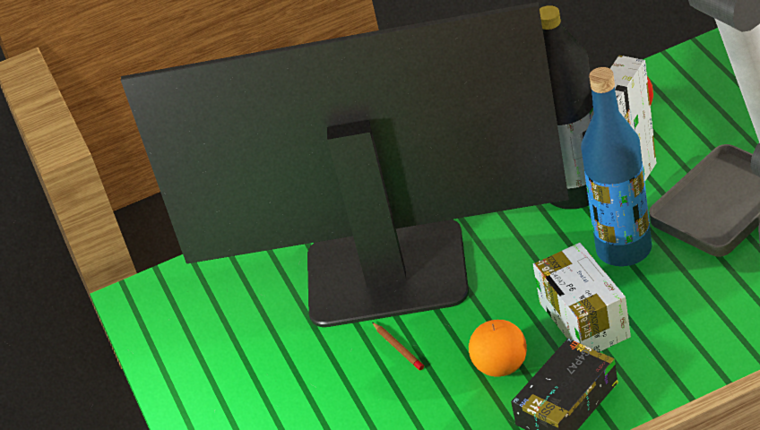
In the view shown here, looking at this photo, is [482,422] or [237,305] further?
[237,305]

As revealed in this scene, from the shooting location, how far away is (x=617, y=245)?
242.4 centimetres

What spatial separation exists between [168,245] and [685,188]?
5.622 ft

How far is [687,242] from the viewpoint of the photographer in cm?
245.8

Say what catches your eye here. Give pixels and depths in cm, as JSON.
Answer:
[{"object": "pen", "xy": [399, 347], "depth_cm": 240.5}, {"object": "bottle", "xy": [615, 178], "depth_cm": 234.4}]

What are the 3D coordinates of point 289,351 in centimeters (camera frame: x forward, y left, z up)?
(244.9, 12.2, -18.3)

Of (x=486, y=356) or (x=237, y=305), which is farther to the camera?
(x=237, y=305)

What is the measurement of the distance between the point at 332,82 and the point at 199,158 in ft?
0.690

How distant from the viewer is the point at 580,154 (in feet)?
8.152

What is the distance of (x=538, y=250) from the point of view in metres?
2.503

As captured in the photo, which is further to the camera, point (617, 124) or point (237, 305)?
point (237, 305)

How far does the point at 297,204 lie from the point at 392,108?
0.665 ft

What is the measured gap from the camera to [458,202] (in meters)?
2.434

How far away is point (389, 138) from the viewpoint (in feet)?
7.724

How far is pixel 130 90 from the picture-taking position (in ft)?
7.490

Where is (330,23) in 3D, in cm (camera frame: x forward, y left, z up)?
(404.5, 11.0, 42.4)

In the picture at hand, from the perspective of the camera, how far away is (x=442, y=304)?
8.032ft

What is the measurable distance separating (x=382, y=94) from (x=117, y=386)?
1586 millimetres
